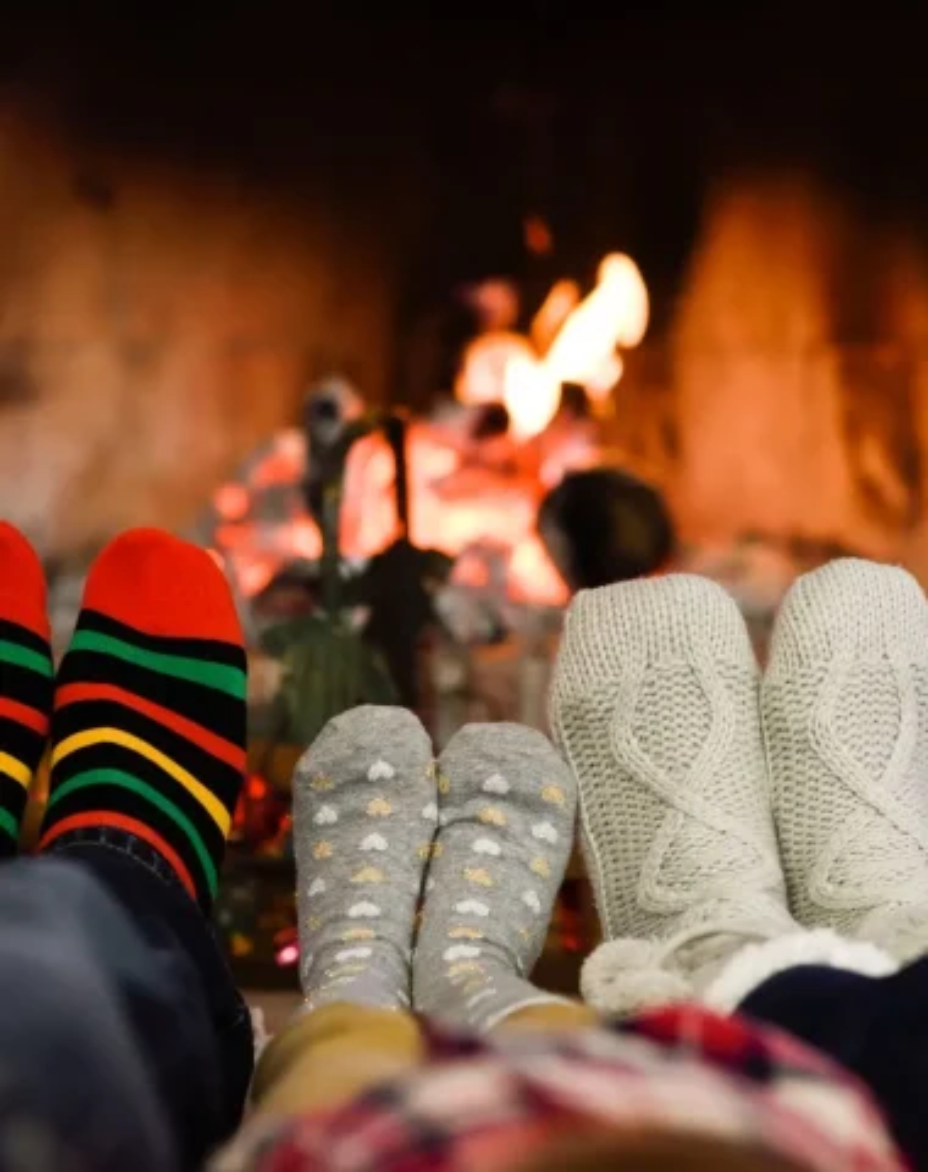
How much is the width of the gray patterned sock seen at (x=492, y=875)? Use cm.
It measures about 6.6cm.
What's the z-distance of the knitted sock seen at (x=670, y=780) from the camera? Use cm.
Around 128.2cm.
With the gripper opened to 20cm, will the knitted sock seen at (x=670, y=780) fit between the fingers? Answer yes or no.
Yes.
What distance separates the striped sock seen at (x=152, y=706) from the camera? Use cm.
Roughly 128.7cm from the viewpoint.
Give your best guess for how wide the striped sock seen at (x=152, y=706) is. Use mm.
Around 98mm across.
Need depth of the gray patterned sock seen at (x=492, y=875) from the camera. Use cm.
Around 126.6cm.
